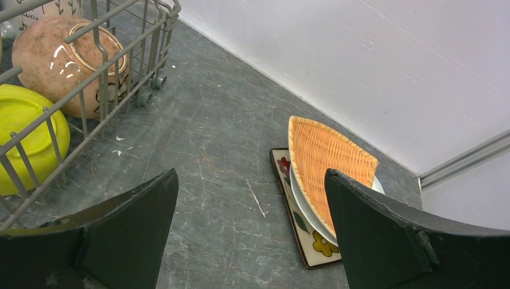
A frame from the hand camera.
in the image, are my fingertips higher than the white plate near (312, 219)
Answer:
Yes.
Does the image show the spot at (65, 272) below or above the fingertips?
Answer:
The spot at (65, 272) appears below the fingertips in the image.
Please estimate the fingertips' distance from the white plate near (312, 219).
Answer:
Estimated at 10.6 in.
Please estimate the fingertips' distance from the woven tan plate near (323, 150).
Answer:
Estimated at 13.9 in.
